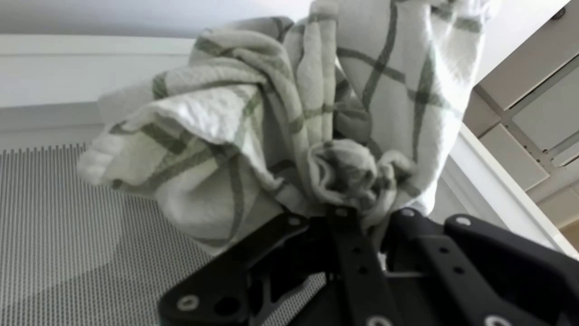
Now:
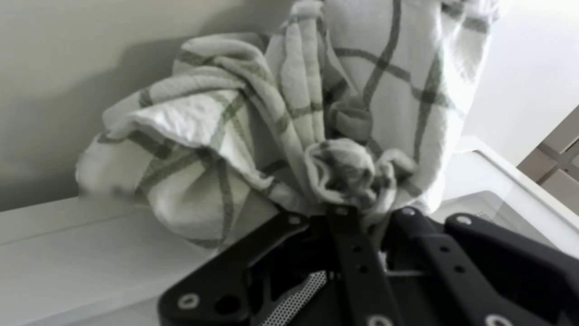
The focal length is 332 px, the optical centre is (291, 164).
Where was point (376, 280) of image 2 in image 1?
on the gripper
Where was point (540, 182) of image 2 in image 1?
[482, 136]
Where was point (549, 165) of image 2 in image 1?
[494, 120]
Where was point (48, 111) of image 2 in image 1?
out of view
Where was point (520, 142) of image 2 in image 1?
hidden
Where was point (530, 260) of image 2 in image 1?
on the gripper
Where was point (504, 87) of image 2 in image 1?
hidden
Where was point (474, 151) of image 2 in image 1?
hidden
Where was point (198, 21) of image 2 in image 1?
out of view
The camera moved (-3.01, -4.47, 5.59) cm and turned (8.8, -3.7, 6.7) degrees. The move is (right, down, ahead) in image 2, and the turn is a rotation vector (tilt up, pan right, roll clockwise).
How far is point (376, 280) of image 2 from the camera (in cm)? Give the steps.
Match in image 1: it moves with the camera, so can't triangulate
Estimated depth ≈ 8.3 cm
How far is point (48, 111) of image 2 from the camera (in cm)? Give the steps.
Match in image 1: out of view, so can't triangulate
Estimated depth ≈ 15.3 cm
